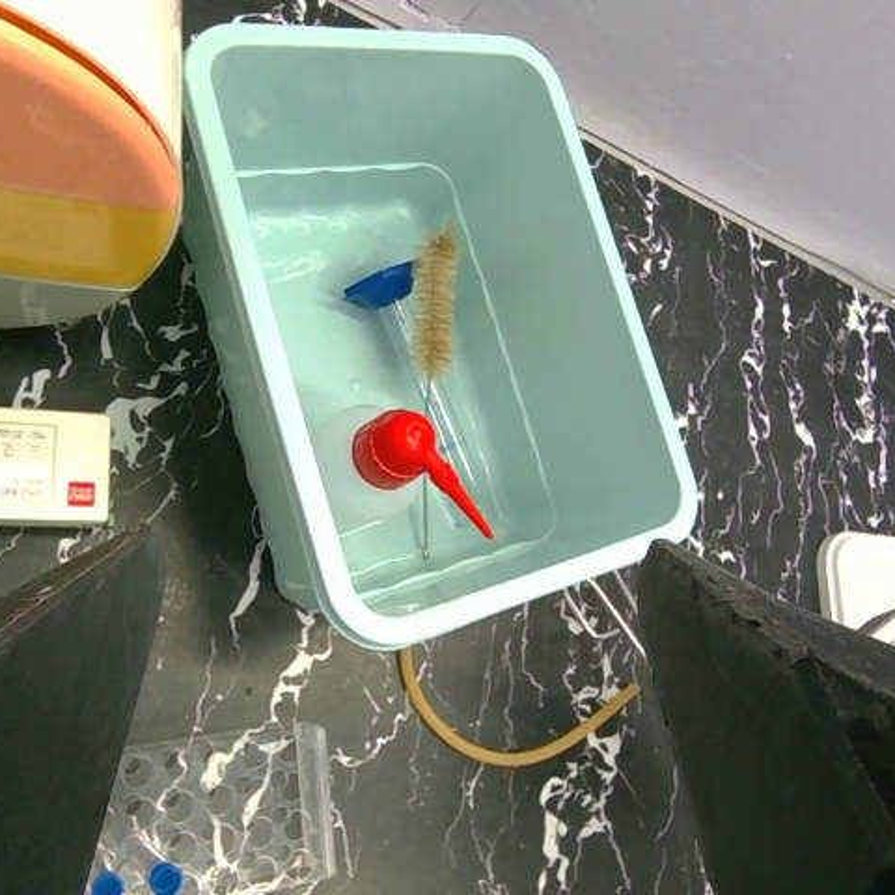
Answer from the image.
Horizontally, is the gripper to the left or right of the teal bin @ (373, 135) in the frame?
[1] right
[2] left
[1] right
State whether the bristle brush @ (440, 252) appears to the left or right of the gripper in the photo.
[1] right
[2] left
[1] right
